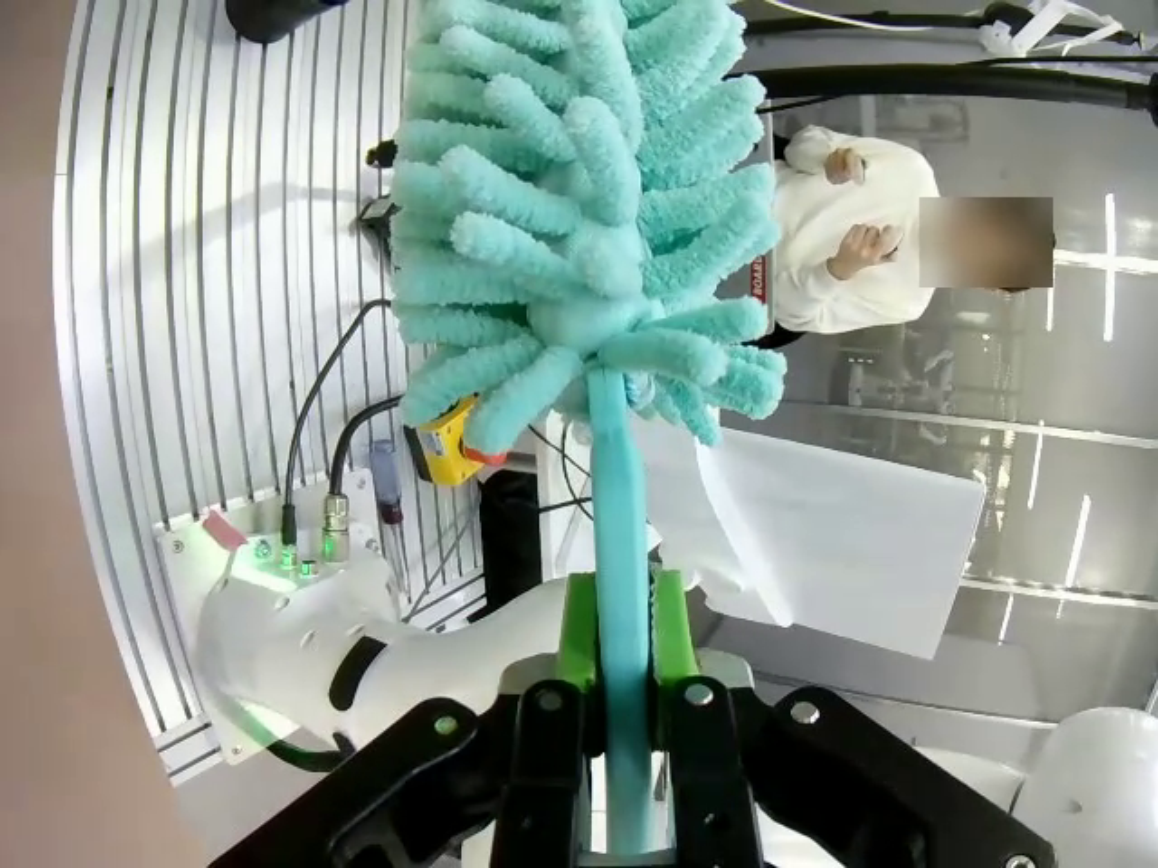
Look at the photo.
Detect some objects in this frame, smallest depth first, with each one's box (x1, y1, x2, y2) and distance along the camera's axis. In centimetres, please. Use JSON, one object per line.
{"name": "black cylindrical object", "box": [751, 63, 1151, 110], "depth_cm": 26.1}
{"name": "yellow tape measure", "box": [405, 396, 507, 486], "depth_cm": 68.0}
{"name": "black cylindrical object", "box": [470, 470, 543, 622], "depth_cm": 83.6}

